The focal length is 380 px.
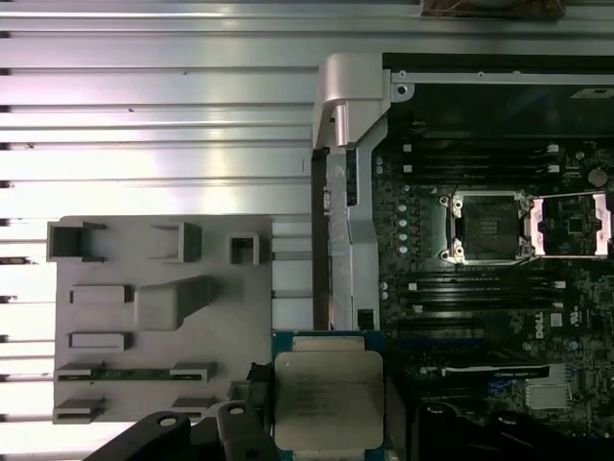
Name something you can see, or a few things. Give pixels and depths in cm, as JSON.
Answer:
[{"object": "bare motherboard socket", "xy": [484, 230], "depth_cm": 38.4}, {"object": "grey fixture plate", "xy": [158, 307], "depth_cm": 24.8}, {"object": "cpu", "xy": [328, 396], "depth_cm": 14.3}]

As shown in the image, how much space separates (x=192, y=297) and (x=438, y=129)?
0.904ft

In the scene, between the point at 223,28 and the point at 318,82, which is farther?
the point at 223,28

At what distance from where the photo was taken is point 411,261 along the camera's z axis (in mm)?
382

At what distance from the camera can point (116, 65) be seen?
40.0cm

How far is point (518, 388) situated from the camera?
0.379 meters

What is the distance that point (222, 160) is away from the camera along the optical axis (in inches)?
15.73

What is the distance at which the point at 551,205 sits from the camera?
389 mm

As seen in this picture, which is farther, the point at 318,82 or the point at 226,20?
the point at 226,20

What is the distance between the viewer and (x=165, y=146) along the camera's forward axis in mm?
399

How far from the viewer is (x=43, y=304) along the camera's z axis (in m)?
0.387

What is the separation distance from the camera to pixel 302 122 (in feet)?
1.326

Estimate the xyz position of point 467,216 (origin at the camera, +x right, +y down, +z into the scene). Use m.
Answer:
(0.163, -0.019, 0.383)

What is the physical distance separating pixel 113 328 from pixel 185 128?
21.9cm

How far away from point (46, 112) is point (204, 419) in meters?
0.421

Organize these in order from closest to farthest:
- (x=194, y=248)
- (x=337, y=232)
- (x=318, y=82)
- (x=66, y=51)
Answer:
(x=318, y=82)
(x=337, y=232)
(x=194, y=248)
(x=66, y=51)

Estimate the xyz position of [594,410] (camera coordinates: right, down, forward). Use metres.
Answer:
(0.294, 0.179, 0.383)

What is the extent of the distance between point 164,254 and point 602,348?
45.9 cm
